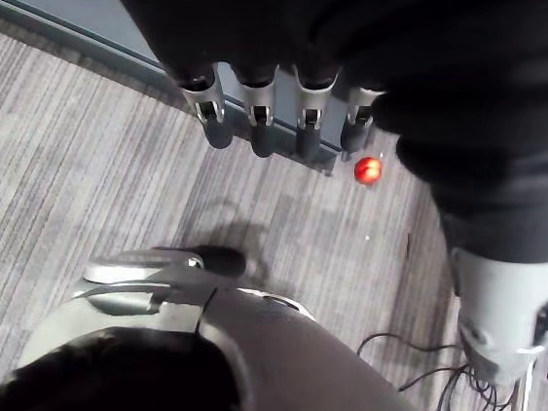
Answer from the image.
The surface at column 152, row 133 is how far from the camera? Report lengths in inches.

~22.8 in

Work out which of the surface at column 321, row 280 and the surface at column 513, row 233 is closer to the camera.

the surface at column 513, row 233

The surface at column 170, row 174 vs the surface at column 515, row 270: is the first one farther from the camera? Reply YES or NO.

YES

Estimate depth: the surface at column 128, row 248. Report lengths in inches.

~21.5 in

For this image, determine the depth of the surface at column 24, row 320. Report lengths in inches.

~19.3 in

